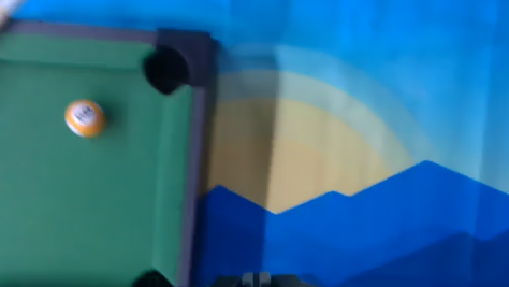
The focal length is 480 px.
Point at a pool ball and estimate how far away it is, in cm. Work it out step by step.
Location: (84, 115)
Opposite edges: (66, 118), (104, 118)
Size in the image = 104 - 66 = 38 px
Actual size ~ 2.5 cm
Depth = focal length * actual size / size in the image = 480 * 2.5 / 38 = 31.6 cm
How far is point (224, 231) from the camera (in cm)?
44.2
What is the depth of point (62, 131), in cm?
36.2
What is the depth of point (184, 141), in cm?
35.5
